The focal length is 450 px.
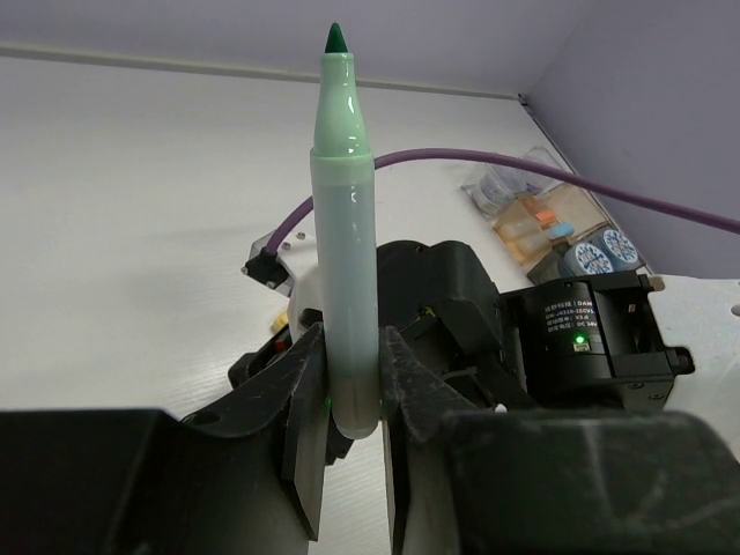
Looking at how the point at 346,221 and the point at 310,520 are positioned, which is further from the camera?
the point at 346,221

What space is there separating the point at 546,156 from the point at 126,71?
60.2 centimetres

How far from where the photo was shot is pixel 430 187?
2.133ft

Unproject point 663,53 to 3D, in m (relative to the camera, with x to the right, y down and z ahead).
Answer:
(0.479, -0.381, 0.739)

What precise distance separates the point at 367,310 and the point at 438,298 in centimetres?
8.7

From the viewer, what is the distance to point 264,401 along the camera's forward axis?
84 mm

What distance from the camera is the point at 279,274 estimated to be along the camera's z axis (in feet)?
0.91

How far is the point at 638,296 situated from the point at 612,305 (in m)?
0.01

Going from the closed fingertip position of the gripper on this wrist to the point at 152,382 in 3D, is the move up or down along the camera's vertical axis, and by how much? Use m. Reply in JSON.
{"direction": "down", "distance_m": 0.064}

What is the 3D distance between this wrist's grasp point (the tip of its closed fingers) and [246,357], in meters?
0.15

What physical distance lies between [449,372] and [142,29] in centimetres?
59.2

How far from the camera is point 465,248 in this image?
0.21m

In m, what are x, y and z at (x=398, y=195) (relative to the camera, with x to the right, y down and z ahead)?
(0.034, -0.119, 0.614)

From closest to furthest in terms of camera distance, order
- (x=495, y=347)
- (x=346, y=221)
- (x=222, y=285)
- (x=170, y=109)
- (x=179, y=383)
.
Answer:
1. (x=346, y=221)
2. (x=495, y=347)
3. (x=179, y=383)
4. (x=222, y=285)
5. (x=170, y=109)

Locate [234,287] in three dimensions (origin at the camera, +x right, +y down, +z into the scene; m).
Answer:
(-0.137, 0.003, 0.446)

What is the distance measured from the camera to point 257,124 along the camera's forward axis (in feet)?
1.92

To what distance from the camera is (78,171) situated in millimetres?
449

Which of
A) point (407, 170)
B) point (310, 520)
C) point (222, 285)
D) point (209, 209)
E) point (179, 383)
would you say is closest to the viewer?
point (310, 520)

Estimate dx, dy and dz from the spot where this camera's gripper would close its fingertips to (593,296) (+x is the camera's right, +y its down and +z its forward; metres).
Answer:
(0.119, -0.010, 0.082)

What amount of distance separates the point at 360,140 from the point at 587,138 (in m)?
0.92

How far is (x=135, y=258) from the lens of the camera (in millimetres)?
423

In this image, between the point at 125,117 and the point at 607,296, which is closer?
the point at 607,296

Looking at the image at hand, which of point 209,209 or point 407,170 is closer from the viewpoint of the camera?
point 209,209

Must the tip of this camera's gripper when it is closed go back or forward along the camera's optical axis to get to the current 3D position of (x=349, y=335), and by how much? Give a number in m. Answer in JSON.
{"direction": "back", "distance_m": 0.039}

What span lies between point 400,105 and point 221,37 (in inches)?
11.22

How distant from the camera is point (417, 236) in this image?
586 mm

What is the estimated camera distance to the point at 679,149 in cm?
74.0
